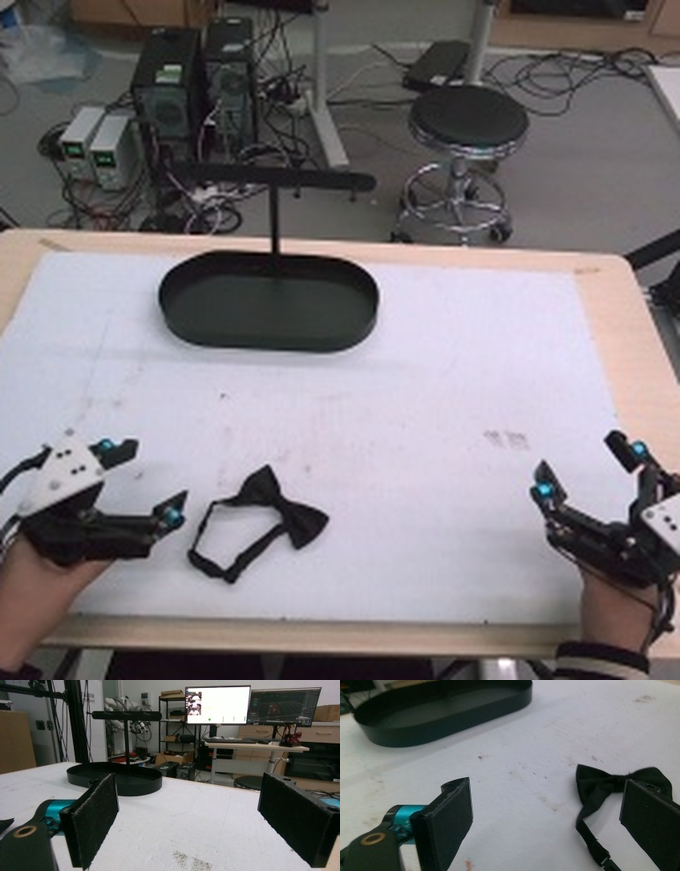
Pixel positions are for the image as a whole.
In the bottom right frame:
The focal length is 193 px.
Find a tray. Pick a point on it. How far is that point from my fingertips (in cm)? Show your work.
Where the fingertips would meet: pixel (543, 791), depth ≈ 11.4 cm
Tray: pixel (446, 708), depth ≈ 34.6 cm
Forward = object depth − fingertip depth = 34.6 − 11.4 = 23.2 cm
Right of the fingertips ≈ -15.7 cm
Down from the fingertips ≈ -13.5 cm
Total distance = √(forward² + right² + down²) = √(23.2² + (-15.7)² + (-13.5)²) = 31.1 cm
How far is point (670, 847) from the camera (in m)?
0.069
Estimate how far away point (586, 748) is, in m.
0.260
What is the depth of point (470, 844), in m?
0.161
